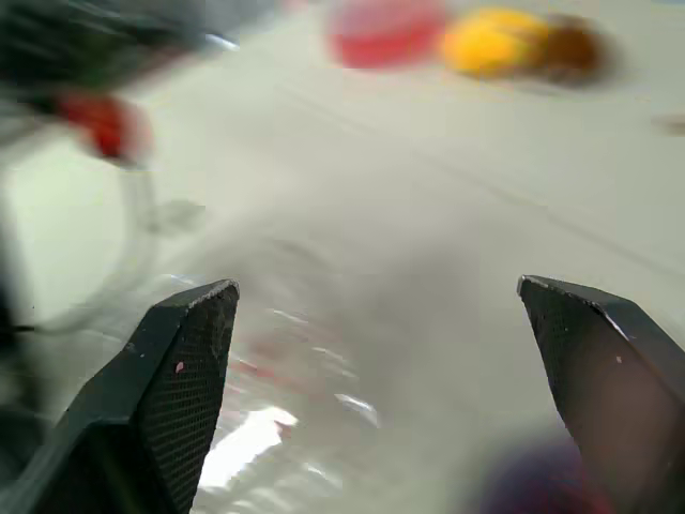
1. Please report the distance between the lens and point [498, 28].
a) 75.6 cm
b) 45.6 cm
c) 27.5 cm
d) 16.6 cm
b) 45.6 cm
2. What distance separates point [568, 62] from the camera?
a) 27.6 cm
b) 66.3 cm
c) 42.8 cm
c) 42.8 cm
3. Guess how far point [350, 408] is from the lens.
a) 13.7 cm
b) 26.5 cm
b) 26.5 cm
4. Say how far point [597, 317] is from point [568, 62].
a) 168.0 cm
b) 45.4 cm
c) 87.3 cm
b) 45.4 cm
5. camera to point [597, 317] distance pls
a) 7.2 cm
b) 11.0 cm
a) 7.2 cm
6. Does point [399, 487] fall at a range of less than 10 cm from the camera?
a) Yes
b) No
b) No
